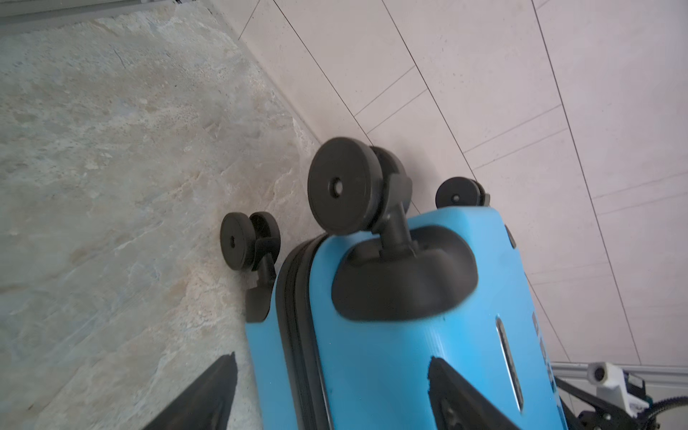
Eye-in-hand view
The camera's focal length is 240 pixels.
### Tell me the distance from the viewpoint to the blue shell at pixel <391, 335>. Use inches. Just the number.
5.2

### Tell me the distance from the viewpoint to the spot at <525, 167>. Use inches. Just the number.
16.0

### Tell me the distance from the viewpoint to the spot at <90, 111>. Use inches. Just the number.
8.6

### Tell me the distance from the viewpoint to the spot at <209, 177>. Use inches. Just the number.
11.1

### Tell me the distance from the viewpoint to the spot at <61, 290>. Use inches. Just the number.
6.9

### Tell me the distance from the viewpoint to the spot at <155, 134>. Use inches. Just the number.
10.0

